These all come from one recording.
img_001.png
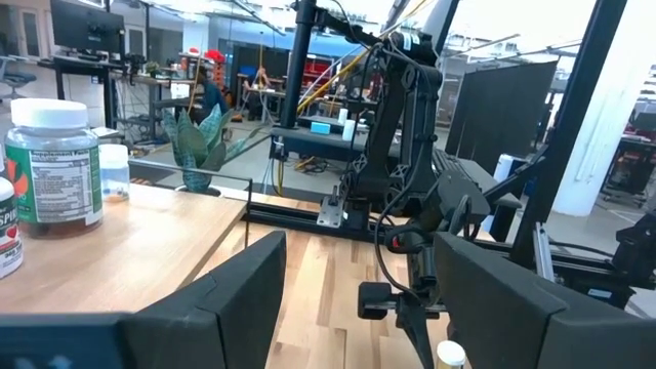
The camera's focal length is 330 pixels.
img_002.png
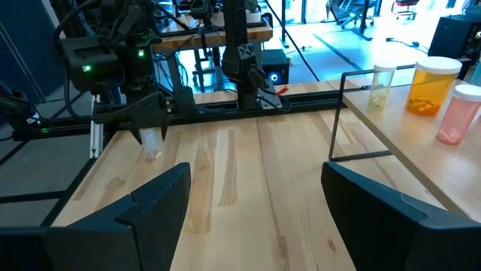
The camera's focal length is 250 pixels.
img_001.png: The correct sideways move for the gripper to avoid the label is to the right.
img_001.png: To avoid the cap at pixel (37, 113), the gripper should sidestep right.
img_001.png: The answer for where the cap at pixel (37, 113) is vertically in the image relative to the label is up.
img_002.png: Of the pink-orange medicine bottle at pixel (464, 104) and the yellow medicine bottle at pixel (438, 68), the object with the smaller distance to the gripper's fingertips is the pink-orange medicine bottle.
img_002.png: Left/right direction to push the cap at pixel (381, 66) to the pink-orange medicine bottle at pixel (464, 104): right.
